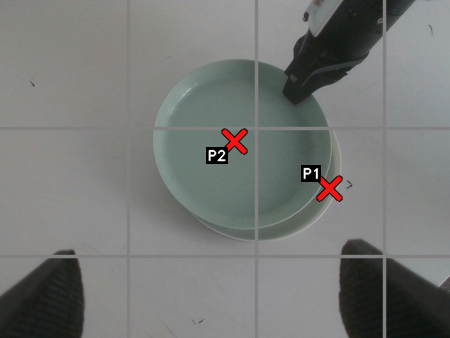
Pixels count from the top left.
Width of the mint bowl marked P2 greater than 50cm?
no
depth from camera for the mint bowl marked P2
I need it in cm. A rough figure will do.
It's 44cm away.
